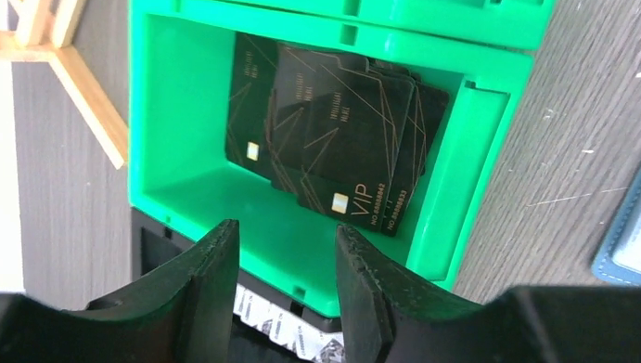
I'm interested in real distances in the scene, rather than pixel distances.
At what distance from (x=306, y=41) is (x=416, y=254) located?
105 mm

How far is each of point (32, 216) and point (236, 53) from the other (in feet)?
1.351

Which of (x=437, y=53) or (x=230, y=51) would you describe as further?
(x=230, y=51)

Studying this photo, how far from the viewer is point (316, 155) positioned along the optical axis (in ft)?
0.772

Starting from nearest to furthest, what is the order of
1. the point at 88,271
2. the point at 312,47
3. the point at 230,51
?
the point at 312,47
the point at 230,51
the point at 88,271

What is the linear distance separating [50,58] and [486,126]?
36.0cm

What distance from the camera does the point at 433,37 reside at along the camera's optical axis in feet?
0.458

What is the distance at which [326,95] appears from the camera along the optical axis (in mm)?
224

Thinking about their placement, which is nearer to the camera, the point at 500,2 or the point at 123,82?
the point at 500,2

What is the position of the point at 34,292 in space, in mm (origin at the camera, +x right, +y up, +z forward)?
(-412, -161, 545)

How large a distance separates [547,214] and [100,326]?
203 mm

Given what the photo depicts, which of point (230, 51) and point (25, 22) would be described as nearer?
point (230, 51)

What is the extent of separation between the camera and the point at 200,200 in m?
0.233

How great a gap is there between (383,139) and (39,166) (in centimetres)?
42.7

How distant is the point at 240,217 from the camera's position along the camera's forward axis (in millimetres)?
224

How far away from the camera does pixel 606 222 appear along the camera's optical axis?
186 millimetres

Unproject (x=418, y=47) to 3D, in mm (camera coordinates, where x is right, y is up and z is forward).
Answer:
(33, 46, 139)

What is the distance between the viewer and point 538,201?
7.78 inches

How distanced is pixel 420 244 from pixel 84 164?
355 mm

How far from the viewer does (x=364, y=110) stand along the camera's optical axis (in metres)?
0.217

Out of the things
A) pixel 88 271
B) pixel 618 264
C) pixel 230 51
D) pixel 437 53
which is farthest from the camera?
pixel 88 271

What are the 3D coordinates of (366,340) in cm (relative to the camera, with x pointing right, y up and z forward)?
(1.0, -3.5, 8.8)

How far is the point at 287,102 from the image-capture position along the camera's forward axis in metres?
0.236
